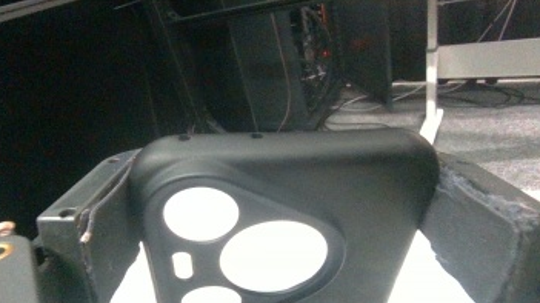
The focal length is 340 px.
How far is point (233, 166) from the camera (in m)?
0.079
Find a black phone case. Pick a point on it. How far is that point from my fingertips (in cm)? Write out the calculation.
Where the fingertips would meet: at (273, 169), depth ≈ 11.2 cm
Black phone case: at (283, 234), depth ≈ 8.7 cm
Forward = object depth − fingertip depth = 8.7 − 11.2 = -2.5 cm
Right of the fingertips ≈ 0.1 cm
Down from the fingertips ≈ 1.5 cm
Distance = √(forward² + right² + down²) = √((-2.5)² + 0.1² + 1.5²) = 2.9 cm
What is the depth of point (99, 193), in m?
0.074
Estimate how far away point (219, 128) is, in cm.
173.3
